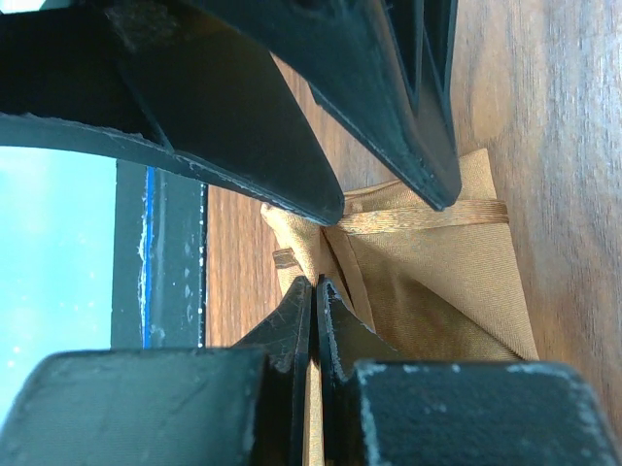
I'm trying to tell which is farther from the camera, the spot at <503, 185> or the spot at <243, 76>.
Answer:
The spot at <503, 185>
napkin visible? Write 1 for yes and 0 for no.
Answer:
1
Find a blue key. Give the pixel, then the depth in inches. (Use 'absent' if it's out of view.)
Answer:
absent
